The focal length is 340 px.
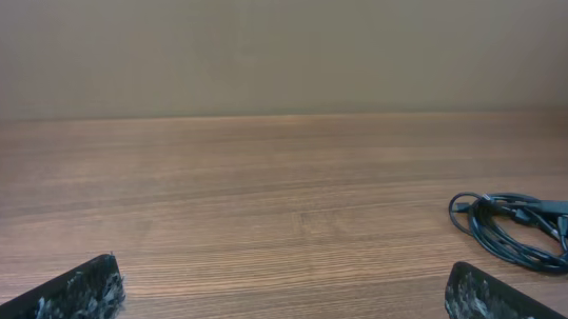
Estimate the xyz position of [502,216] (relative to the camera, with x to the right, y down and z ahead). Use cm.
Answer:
(25.0, 6.5, 38.7)

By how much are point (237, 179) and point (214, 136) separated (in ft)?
0.442

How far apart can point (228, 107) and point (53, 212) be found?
0.326 metres

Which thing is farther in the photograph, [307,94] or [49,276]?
[307,94]

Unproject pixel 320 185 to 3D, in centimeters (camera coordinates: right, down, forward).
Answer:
(4.7, 3.3, 43.6)

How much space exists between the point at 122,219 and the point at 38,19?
1.222 feet

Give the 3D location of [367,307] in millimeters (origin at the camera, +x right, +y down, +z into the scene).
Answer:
(69, 124, 284)

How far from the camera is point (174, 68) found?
0.578 meters

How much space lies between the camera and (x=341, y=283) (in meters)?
0.305

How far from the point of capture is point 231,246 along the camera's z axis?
1.120ft

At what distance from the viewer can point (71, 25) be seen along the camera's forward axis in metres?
0.528

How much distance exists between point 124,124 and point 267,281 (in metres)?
0.409

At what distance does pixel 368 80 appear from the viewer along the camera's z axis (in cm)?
62.8

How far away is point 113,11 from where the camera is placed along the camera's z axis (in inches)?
20.63

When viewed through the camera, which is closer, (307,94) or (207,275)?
(207,275)

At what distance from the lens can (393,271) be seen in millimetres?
319

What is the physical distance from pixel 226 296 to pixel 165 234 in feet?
0.340

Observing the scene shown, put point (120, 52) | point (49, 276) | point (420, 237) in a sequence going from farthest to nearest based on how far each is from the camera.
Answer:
point (120, 52), point (420, 237), point (49, 276)

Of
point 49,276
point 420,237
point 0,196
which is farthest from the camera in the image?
point 0,196

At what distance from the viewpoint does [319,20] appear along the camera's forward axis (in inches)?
22.23

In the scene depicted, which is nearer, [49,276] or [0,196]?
[49,276]

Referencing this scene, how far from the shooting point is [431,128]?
59.5cm

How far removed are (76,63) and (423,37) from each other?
0.591 m
